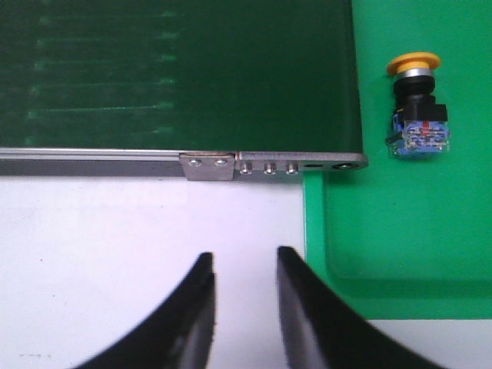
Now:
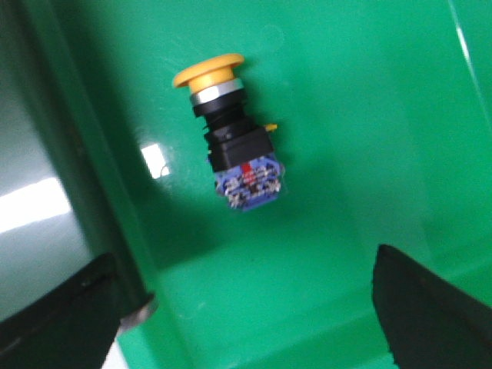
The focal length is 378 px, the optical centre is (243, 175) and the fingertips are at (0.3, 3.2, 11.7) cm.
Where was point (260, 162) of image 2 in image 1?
[436, 124]
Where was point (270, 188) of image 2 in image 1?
[436, 145]
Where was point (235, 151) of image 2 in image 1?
[422, 111]
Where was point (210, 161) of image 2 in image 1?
[399, 114]
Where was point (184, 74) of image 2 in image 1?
[400, 57]
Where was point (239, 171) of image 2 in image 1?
[421, 124]
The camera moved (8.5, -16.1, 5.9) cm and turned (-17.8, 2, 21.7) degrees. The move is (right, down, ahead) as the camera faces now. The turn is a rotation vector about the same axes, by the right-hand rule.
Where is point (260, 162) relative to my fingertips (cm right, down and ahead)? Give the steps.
Match in image 1: (436, 124)
Lens distortion: small
Without the rotation = (436, 124) rotated by (17.8, -2, -21.7) degrees = (384, -77)
Parallax in y = -77 - 162 = -239 px
Pixels from centre = -77 - 175 = -252 px
Depth = (focal length * move down - pixels from centre * move ahead) / parallax = (378 * (-16.1) - (-252) * 5.9) / (-239) = (-6085.8 - (-1486.8)) / (-239) = -4599 / (-239) = 19.2 cm
Right of the camera = (x - centre x) * depth / focal length = (260 - 243) * 19.2 / 378 = 0.9 cm
Down from the camera = (y - centre y) * depth / focal length = (162 - 175) * 19.2 / 378 = -0.7 cm
Offset = (right, down, depth) - fingertips = (0.9, -0.7, 19.2) - (0.3, 3.2, 11.7) = (0.6, -3.9, 7.5) cm
Between the fingers? no
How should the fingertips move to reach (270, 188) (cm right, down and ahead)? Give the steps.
Match in image 1: (436, 145)
Lens distortion: small
Without the rotation = (436, 145) rotated by (17.8, -2, -21.7) degrees = (389, -52)
Parallax in y = -52 - 188 = -240 px
Pixels from centre = -52 - 175 = -227 px
Depth = (focal length * move down - pixels from centre * move ahead) / parallax = (378 * (-16.1) - (-227) * 5.9) / (-240) = (-6085.8 - (-1339.3)) / (-240) = -4746.5 / (-240) = 19.8 cm
Right of the camera = (x - centre x) * depth / focal length = (270 - 243) * 19.8 / 378 = 1.4 cm
Down from the camera = (y - centre y) * depth / focal length = (188 - 175) * 19.8 / 378 = 0.7 cm
Offset = (right, down, depth) - fingertips = (1.4, 0.7, 19.8) - (0.3, 3.2, 11.7) = (1.1, -2.5, 8.1) cm
Between the fingers? no
